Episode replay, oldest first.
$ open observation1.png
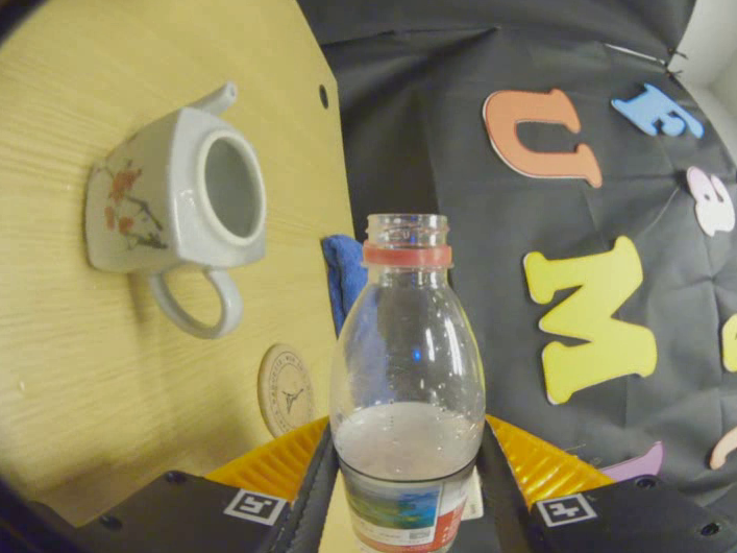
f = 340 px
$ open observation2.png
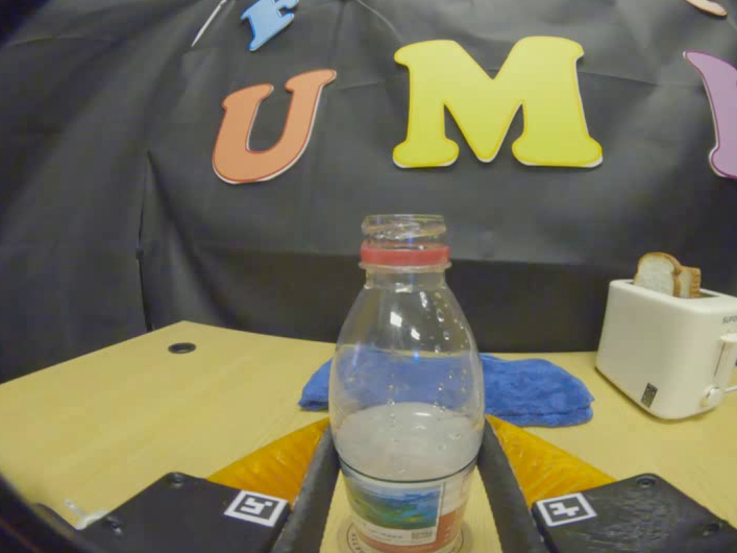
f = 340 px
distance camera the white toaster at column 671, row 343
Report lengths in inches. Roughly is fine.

10

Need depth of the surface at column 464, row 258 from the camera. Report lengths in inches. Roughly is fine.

21

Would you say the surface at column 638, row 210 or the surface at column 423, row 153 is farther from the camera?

surface at column 423, row 153

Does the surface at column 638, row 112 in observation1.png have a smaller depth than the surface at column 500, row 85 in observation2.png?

No

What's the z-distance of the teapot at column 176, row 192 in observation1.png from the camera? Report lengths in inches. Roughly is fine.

3

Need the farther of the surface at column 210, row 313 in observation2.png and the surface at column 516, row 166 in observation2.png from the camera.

surface at column 210, row 313 in observation2.png

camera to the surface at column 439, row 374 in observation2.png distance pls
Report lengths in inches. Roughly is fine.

4

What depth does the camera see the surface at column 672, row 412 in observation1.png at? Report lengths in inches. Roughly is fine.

20

